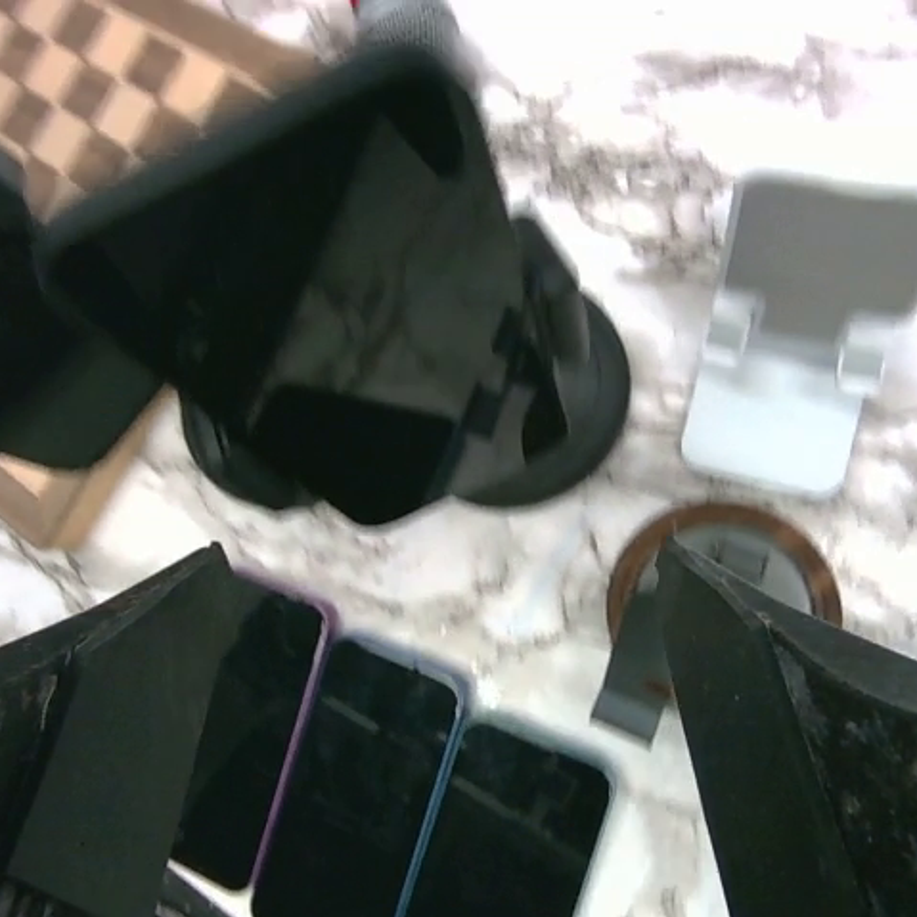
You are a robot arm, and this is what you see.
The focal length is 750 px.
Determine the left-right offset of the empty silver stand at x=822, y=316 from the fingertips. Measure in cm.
13 cm right, approximately.

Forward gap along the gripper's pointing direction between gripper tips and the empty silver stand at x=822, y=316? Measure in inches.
Close to 5 in.

